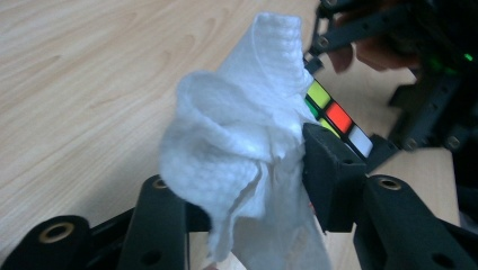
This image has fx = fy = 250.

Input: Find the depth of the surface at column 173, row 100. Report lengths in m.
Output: Around 0.222 m.
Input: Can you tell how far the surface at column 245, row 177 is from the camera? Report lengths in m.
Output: Close to 0.076 m.
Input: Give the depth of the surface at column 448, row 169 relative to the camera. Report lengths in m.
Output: It's 0.294 m away.
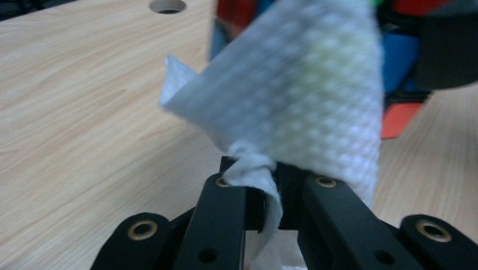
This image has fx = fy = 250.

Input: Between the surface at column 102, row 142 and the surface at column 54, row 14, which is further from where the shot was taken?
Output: Probably the surface at column 54, row 14.
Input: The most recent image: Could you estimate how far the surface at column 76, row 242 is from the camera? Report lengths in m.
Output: Somewhere near 0.143 m.
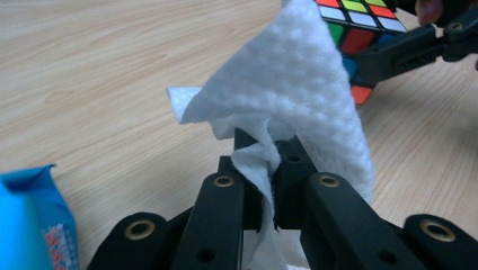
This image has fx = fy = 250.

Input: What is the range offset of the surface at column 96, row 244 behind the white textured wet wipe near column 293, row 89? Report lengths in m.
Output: Something like 0.064 m.
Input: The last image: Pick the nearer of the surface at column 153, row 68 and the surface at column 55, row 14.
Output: The nearer one is the surface at column 153, row 68.
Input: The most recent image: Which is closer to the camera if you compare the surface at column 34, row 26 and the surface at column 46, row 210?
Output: The surface at column 46, row 210.
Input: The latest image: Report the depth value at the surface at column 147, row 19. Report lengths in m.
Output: Somewhere near 0.291 m.
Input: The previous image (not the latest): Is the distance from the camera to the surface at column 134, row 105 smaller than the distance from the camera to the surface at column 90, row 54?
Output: yes
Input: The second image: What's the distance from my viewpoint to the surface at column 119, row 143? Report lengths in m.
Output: Estimated at 0.189 m.
